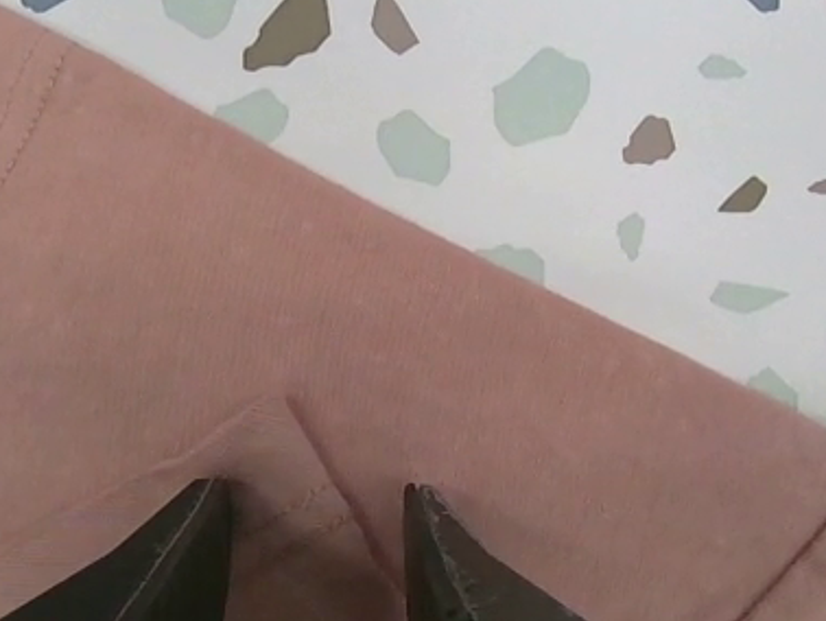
Looking at this photo, what's the depth of the cloth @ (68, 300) in millimetres?
Answer:
159 millimetres
The cloth is to the right of the end effector, true? Answer yes or no.
Answer:
No
